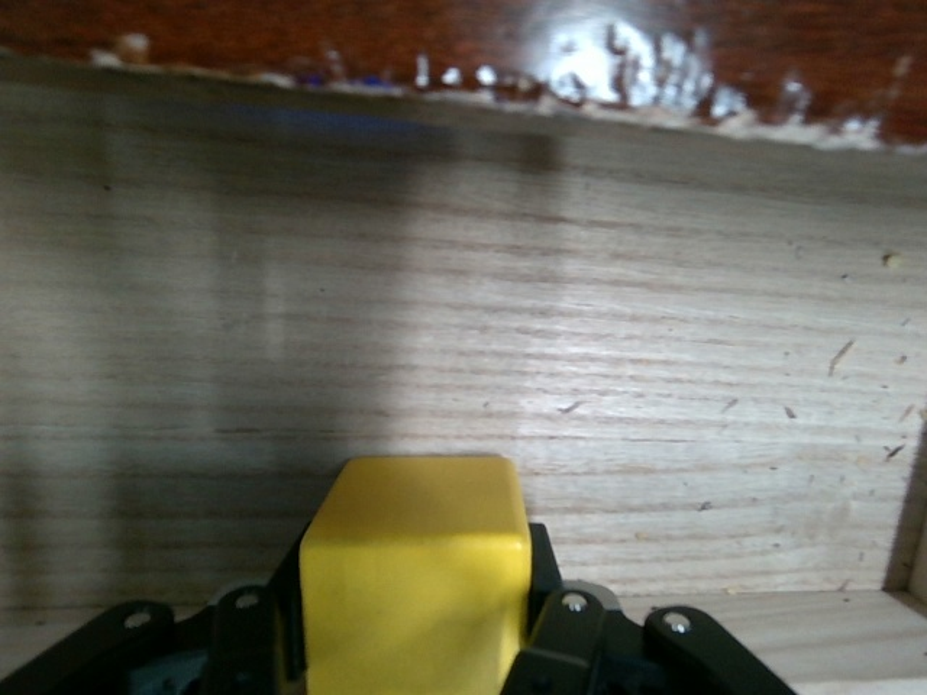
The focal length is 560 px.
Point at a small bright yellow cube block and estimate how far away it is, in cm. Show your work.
Location: (416, 549)
Edges: (301, 576), (529, 576)
Apparent span = 529 - 301 = 228 px
True span ≈ 4.8 cm
Distance = focal length * true span / apparent span = 560 * 4.8 / 228 = 11.8 cm
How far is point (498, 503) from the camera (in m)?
0.136
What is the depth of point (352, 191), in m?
0.152
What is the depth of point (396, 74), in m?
0.066
